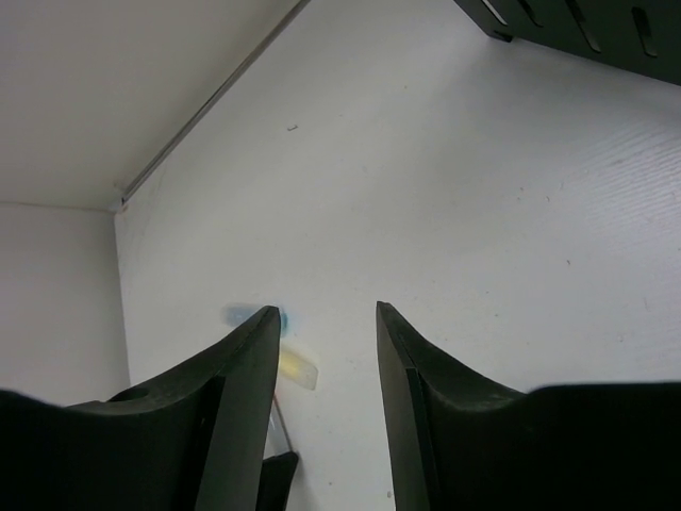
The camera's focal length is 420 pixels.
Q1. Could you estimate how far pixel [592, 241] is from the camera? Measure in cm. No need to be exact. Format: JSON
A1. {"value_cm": 26}

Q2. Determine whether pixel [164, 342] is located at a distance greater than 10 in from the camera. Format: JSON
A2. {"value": true}

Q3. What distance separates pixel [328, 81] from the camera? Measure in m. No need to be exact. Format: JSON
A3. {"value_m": 0.42}

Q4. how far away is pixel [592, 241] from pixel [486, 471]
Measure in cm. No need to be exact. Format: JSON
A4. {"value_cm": 25}

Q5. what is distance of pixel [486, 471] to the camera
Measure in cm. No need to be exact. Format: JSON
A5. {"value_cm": 5}

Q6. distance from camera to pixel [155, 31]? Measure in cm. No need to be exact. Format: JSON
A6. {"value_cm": 48}

